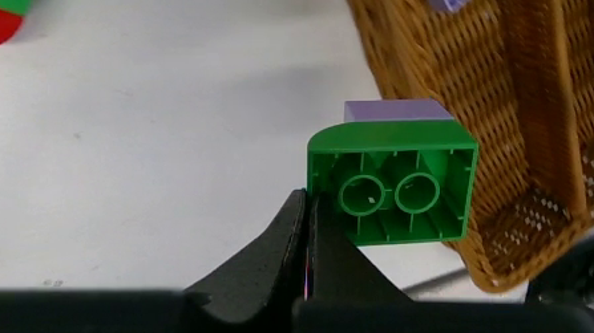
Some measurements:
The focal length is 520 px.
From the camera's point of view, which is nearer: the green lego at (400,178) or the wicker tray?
The green lego is closest.

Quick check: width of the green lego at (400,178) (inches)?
Something like 1.8 inches.

